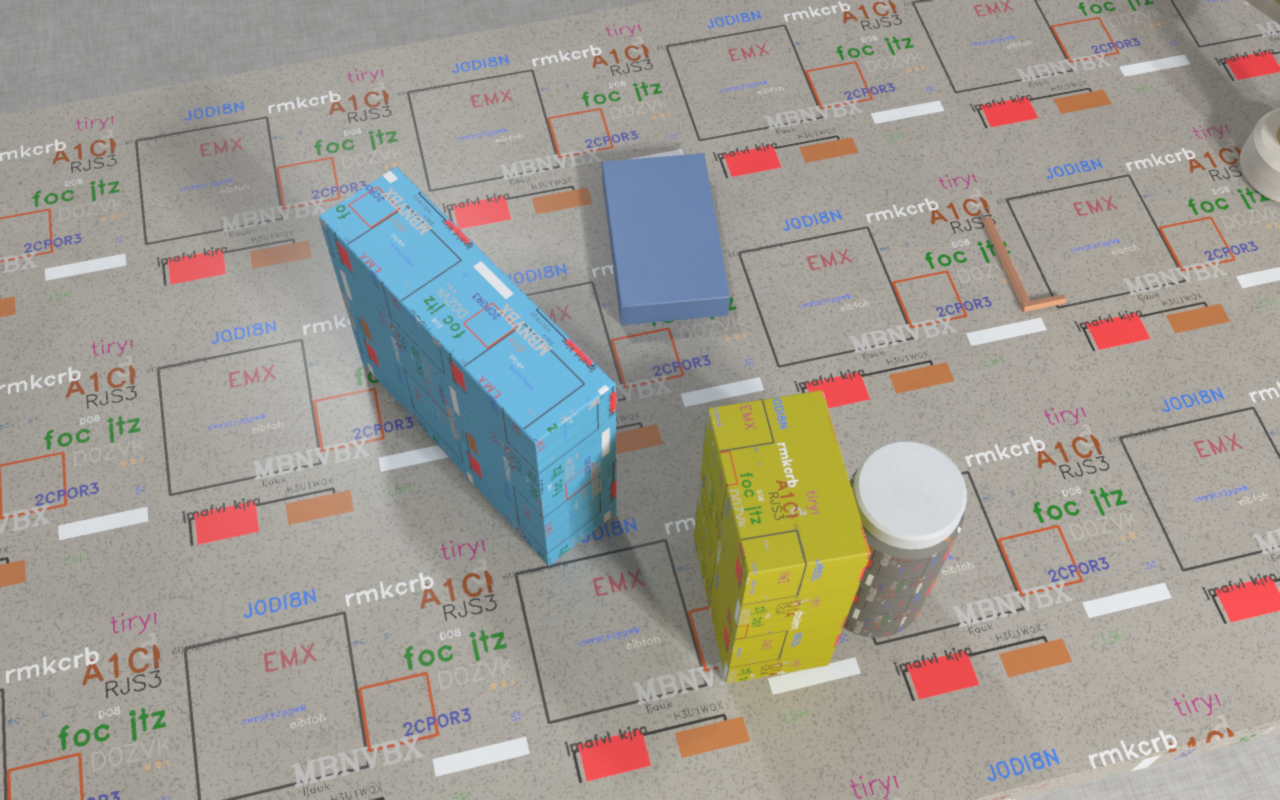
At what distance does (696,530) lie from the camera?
2.905 feet

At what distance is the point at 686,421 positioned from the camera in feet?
3.12

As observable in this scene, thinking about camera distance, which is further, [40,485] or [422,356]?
[40,485]

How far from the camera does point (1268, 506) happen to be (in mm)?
924

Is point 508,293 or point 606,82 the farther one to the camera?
point 606,82

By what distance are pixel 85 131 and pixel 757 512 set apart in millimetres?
641

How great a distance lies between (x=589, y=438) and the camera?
800mm

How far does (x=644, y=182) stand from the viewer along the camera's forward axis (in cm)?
102.0

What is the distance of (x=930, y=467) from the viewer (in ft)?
2.53

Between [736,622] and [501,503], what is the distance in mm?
191

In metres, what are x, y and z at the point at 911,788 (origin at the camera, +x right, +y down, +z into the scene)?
(0.159, 0.227, 0.829)

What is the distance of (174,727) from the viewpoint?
2.762ft

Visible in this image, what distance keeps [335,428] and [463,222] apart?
0.613 feet

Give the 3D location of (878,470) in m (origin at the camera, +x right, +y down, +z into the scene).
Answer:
(0.129, 0.038, 0.769)

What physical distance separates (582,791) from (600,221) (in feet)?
1.36

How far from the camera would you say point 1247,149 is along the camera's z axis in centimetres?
105.0
